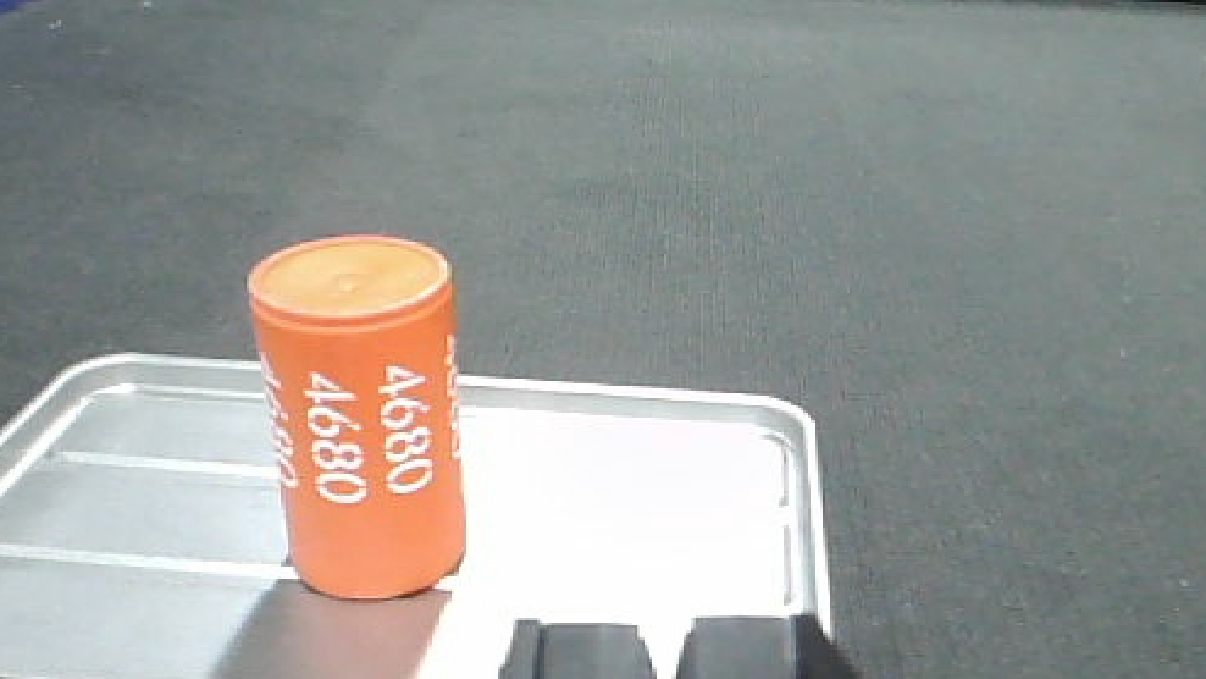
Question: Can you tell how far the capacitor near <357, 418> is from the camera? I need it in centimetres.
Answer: 27.9 cm.

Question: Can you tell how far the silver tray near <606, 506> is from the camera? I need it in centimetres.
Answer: 34.0 cm.

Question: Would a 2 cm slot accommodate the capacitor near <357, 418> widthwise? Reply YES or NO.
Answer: NO.

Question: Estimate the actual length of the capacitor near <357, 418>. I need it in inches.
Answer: 3.5 in.

